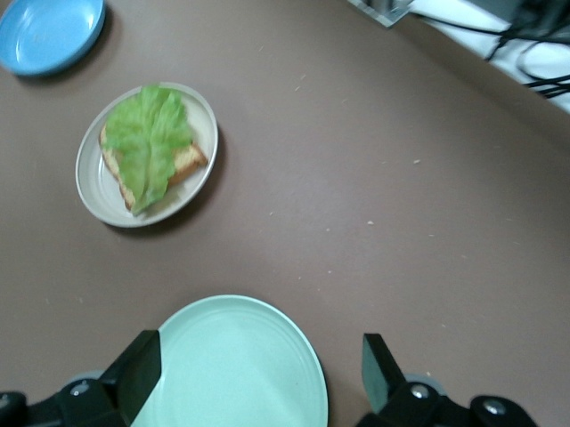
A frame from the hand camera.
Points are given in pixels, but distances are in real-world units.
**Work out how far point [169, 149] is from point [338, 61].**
245 millimeters

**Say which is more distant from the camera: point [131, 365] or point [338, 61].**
Point [338, 61]

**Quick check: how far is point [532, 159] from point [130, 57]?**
560 millimeters

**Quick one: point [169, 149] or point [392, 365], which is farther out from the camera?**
Point [169, 149]

